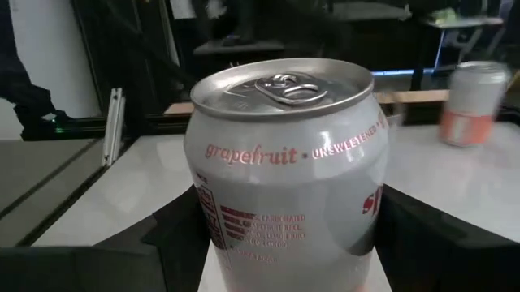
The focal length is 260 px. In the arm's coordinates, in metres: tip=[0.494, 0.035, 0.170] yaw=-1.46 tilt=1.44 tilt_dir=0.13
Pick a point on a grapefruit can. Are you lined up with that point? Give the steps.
Grapefruit can: pixel (286, 165)
Going straight down, the gripper lands at: (290, 191)
Gap right in the image ≈ -0.002 m
Gap up in the image ≈ -0.031 m, after correcting for the viewing angle (in raw pixels, the point is above the landing spot)
Image right, in the arm's axes = (cos(yaw), sin(yaw)) = (cos(-1.46), sin(-1.46)) = (0.111, -0.994)
Image up, in the arm's axes = (-sin(yaw), cos(yaw)) = (0.994, 0.111)
Move = gap right * image right + gap up * image up = -0.002 * (0.111, -0.994) + (-0.031) * (0.994, 0.111) = (-0.031, -0.001) m
New position = tip + move = (0.494, 0.035) + (-0.031, -0.001) = (0.463, 0.034) m
Distance to move = sqrt((-0.031)^2 + (-0.001)^2) = 0.031 m
Lined up (within 0.02 m)? 0.031 >= 0.02, so no
